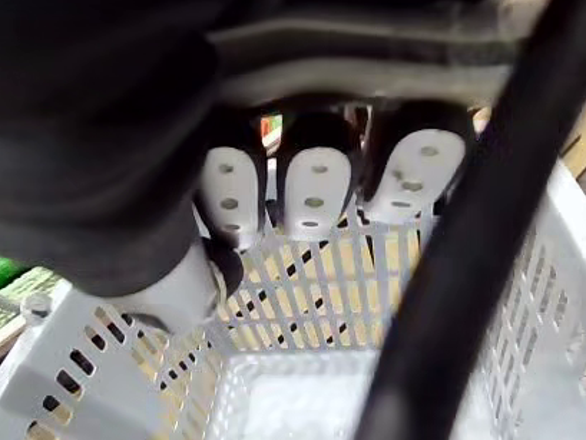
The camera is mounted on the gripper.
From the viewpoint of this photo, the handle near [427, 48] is 7.3 centimeters away.
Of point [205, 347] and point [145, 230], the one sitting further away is point [205, 347].
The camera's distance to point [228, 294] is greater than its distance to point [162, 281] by 3.1 centimeters.
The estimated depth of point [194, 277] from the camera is 9.8 centimeters.
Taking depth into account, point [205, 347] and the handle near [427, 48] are 32.5 centimeters apart.
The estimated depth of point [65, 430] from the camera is 19.1 centimeters.
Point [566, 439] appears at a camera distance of 16.4 centimeters.
